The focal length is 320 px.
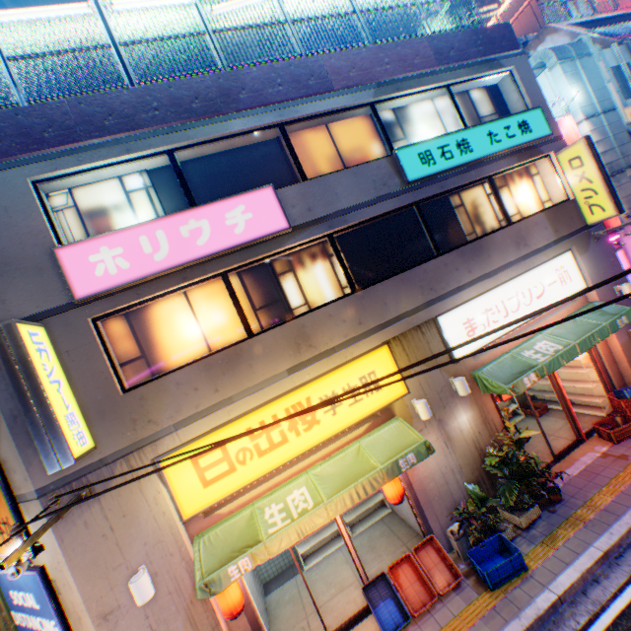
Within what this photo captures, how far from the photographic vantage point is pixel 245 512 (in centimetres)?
646

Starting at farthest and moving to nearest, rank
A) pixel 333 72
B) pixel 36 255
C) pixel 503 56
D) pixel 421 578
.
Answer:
1. pixel 503 56
2. pixel 333 72
3. pixel 421 578
4. pixel 36 255

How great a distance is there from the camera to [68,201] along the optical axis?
6891 millimetres

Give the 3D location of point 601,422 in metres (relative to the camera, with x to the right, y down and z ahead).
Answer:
(8.47, 3.16, 9.33)

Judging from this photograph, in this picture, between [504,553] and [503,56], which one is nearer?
[504,553]

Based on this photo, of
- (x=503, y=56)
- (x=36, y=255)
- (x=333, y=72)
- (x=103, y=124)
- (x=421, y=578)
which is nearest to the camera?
(x=36, y=255)

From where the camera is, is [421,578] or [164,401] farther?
[421,578]

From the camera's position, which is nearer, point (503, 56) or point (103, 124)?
point (103, 124)

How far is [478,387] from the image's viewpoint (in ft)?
27.9

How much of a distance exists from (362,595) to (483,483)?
4.08m

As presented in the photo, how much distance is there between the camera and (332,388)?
7.37 meters

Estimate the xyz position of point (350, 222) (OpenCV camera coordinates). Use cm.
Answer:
(88, -233, 790)

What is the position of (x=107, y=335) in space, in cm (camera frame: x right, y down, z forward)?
(-445, 43, 676)

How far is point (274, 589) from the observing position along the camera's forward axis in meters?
9.02

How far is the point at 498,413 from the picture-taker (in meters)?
8.73

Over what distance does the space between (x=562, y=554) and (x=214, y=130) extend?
39.1 ft

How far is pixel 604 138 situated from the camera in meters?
12.9

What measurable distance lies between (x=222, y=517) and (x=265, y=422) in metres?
2.08

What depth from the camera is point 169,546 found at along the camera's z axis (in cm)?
603

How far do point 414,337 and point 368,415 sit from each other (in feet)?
7.78

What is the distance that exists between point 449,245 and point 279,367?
6229mm

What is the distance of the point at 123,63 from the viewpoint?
60.2 feet

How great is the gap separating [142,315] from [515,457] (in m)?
9.51
